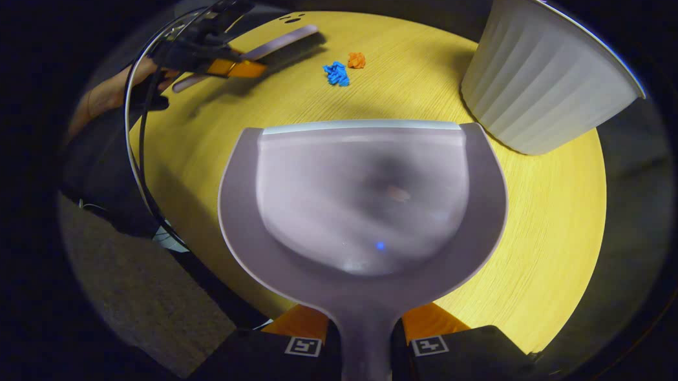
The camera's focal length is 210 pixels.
### Quick one: the pale-purple dustpan at (362, 205) or the surface at (254, 258), which is farther out from the camera?
A: the surface at (254, 258)
B: the pale-purple dustpan at (362, 205)
B

### What is the Euclidean distance between the pale-purple dustpan at (362, 205) and the wads at (337, 73)?
A: 3.2 inches
B: 5.3 inches
C: 8.6 inches
C

### Guess how far the wads at (337, 73) is from the lens.
A: 6.4 inches
B: 9.8 inches
B

### How far is the surface at (412, 229) from the surface at (459, 135)?
A: 0.9 inches
B: 1.9 inches
C: 8.9 inches
D: 4.1 inches
D

### What's the straight distance from the surface at (254, 258) over to the surface at (470, 239)?
A: 13.3 inches
B: 5.9 inches
C: 4.0 inches
D: 8.9 inches
B

### Compute the norm of the vector from the surface at (307, 204) to the surface at (452, 85).
A: 11.3 inches
B: 5.4 inches
A

### Report the depth value at the surface at (412, 229).
A: 9.8 inches
B: 16.2 inches
C: 5.9 inches
C

